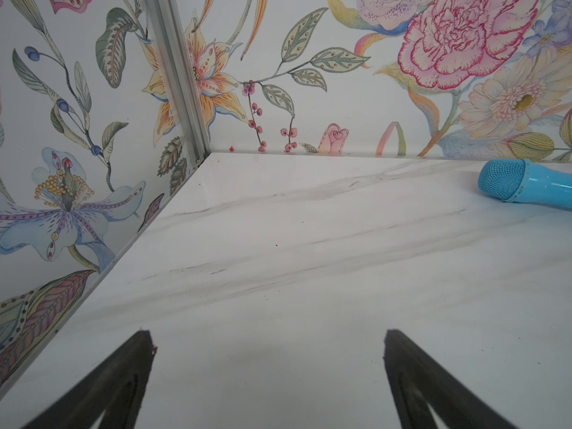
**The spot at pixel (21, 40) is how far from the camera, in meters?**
Relative to the camera, the spot at pixel (21, 40) sits at a depth of 0.218 m.

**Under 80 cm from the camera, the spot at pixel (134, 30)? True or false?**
true

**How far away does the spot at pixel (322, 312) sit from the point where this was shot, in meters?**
The distance between the lens and the spot at pixel (322, 312) is 0.216 m.

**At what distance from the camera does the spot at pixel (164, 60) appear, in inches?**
The spot at pixel (164, 60) appears at a camera distance of 15.8 in.

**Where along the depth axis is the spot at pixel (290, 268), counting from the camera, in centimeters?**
The distance between the lens and the spot at pixel (290, 268) is 25.3 cm.

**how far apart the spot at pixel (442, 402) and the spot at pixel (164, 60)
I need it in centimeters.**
The distance from the spot at pixel (442, 402) to the spot at pixel (164, 60) is 51.5 cm.

